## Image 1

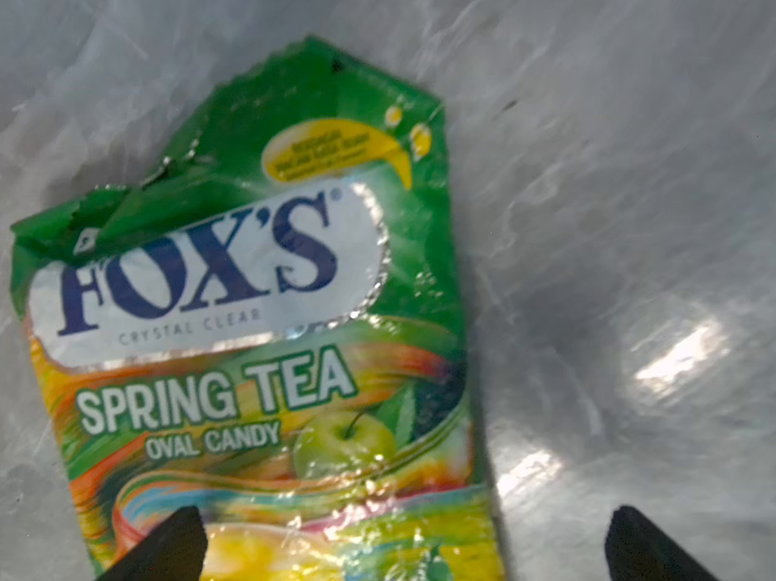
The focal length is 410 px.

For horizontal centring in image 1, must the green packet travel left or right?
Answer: right
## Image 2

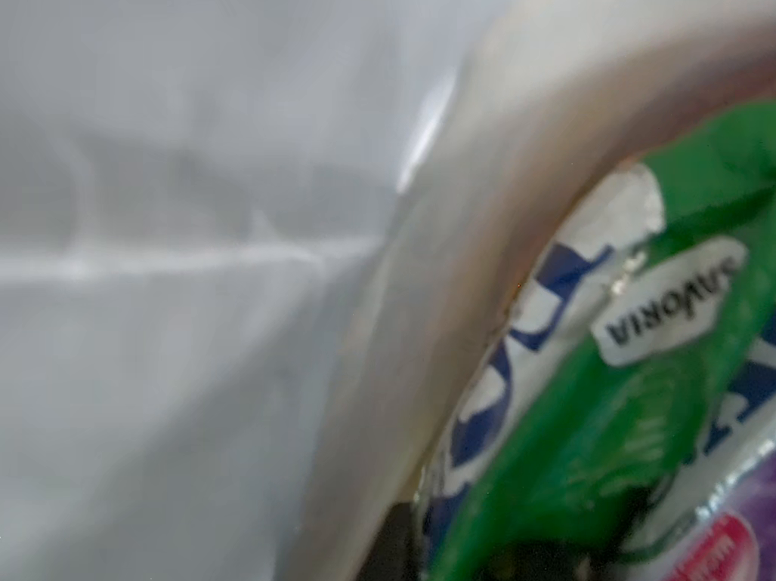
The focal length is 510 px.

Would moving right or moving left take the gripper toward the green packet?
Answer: right
